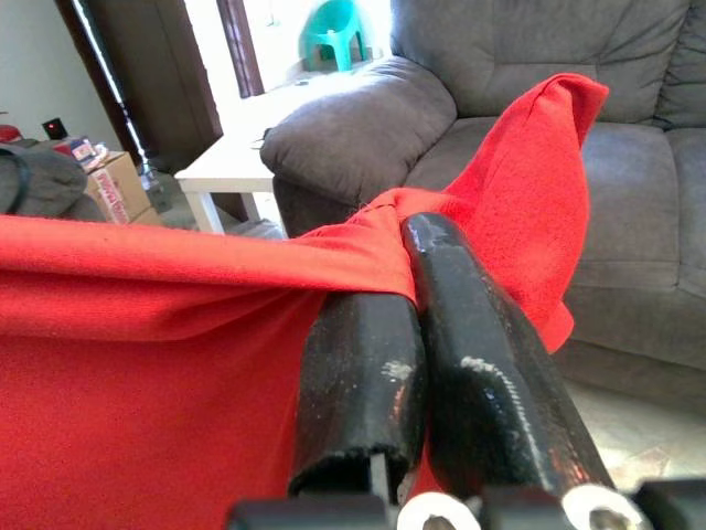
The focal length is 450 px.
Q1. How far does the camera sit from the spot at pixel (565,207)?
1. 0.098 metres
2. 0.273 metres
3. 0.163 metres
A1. 1

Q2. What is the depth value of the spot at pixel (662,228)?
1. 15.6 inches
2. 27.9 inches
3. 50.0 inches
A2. 2

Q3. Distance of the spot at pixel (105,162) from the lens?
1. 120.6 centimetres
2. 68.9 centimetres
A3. 1

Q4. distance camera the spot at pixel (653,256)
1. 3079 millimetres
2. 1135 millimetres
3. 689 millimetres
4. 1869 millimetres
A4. 3

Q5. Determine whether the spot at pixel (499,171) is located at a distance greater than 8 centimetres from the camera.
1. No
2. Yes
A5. 2

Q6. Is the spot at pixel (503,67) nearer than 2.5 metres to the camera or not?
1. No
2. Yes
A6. 2

